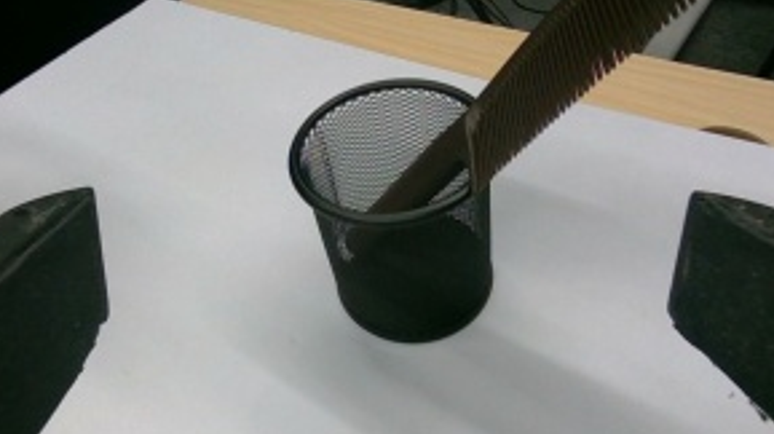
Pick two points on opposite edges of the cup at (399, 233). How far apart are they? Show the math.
Physical size: about 12.8 cm
Opposite edges: (370, 83), (420, 341)
Size in pixels = sqrt((420 - 370)^2 + (341 - 83)^2) = 263 px
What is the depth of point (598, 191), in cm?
33.2
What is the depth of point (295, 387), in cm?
28.3
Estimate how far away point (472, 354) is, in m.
0.278
